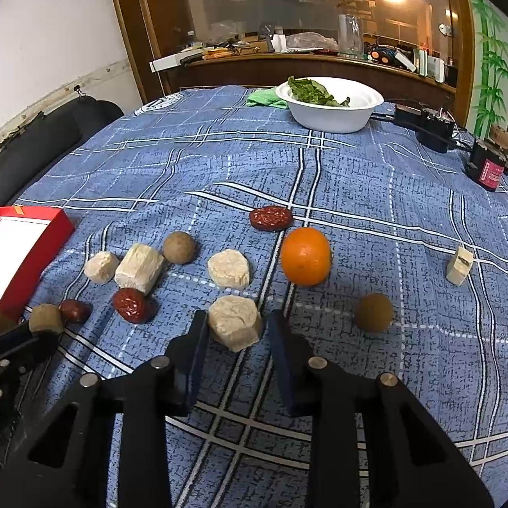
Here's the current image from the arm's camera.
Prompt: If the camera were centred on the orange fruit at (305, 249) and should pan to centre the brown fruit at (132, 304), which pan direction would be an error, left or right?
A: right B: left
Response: A

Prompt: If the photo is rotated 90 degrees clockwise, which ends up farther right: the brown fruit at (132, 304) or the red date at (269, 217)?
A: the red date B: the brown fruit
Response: A

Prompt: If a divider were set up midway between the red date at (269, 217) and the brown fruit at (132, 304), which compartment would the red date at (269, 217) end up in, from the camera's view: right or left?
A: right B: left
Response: A

